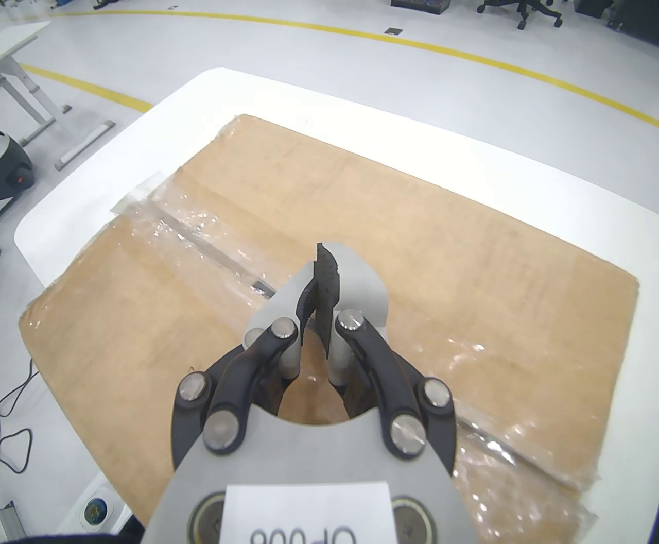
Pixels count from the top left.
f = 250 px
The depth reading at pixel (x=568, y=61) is 56.0 inches.
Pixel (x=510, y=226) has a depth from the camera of 5.7 inches.
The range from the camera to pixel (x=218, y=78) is 22.5 inches.
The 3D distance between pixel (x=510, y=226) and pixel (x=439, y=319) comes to 3.0 inches.
